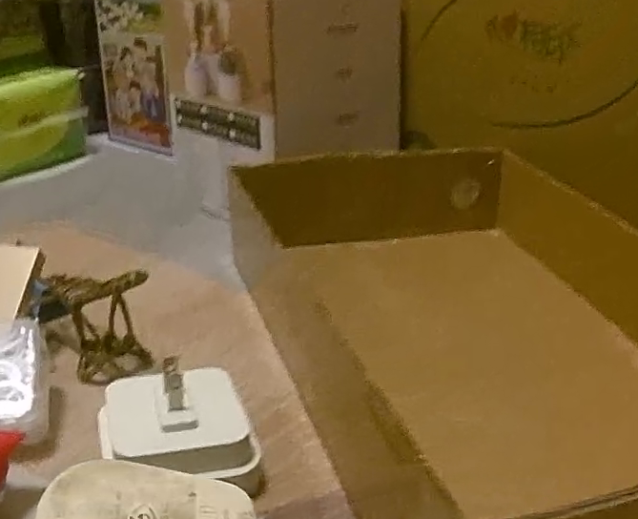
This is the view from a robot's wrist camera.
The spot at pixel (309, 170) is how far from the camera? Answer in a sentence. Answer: The distance between the camera and the spot at pixel (309, 170) comes out to 47.9 centimetres.
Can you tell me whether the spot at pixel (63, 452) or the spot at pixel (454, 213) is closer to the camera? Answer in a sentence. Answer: In this photo, of the spot at pixel (63, 452) and the spot at pixel (454, 213), the one closer to the camera is the spot at pixel (63, 452).
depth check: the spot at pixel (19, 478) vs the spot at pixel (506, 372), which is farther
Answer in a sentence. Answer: Seen from the camera, of the spot at pixel (19, 478) and the spot at pixel (506, 372) the further one is the spot at pixel (506, 372).
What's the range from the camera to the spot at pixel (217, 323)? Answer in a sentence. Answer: The estimated depth of the spot at pixel (217, 323) from the camera is 40.6 centimetres.
